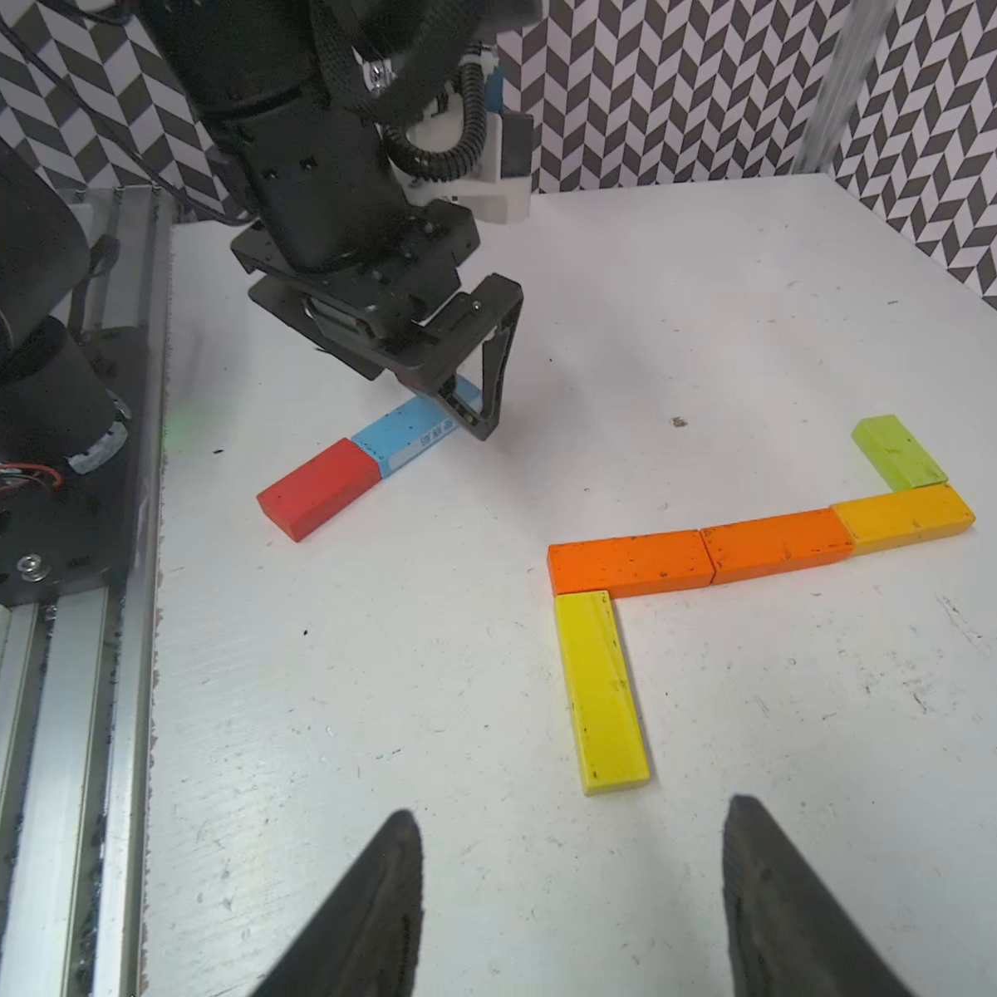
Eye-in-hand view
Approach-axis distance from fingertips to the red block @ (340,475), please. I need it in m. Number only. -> 0.237
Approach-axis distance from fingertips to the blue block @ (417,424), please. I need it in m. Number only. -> 0.280
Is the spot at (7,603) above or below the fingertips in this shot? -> above
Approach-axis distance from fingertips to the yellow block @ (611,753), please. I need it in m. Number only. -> 0.115
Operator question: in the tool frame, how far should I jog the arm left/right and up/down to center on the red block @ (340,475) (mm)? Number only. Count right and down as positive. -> [-115, +38]
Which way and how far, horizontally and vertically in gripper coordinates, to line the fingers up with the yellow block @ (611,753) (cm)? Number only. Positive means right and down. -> [+3.1, +10.9]
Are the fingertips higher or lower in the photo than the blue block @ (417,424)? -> lower
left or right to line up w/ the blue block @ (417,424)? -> left
